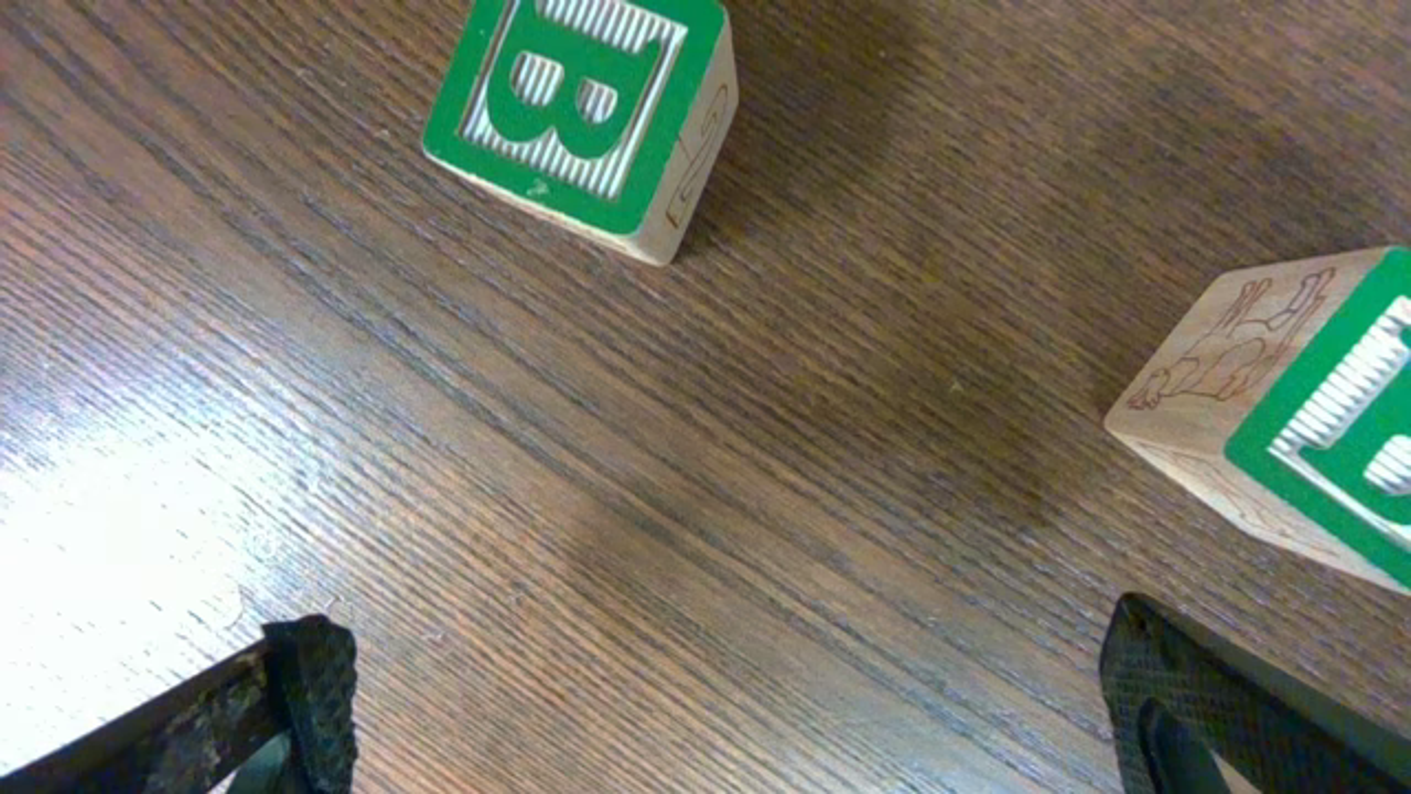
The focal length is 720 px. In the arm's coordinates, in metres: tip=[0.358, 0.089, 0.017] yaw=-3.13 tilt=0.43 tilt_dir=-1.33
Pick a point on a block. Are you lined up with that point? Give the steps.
Block: at (589, 95)
Going straight down, the gripper lands at: (717, 595)
Error right in the image ≈ -0.013 m
Error up in the image ≈ 0.070 m
Image right, in the arm's axes = (cos(yaw), sin(yaw)) = (cos(-3.13), sin(-3.13)) = (-1.000, -0.012)
Image up, in the arm's axes = (-sin(yaw), cos(yaw)) = (0.012, -1.000)
Move = error right × image right + error up × image up = -0.013 × (-1.000, -0.012) + 0.070 × (0.012, -1.000) = (0.014, -0.070) m
Goal = tip + move = (0.358, 0.089) + (0.014, -0.070) = (0.372, 0.019) m
Length of the move = √(0.014² + (-0.070)²) = 0.071 m
Lined up (within 0.02 m)? 0.071 ≥ 0.02, so no
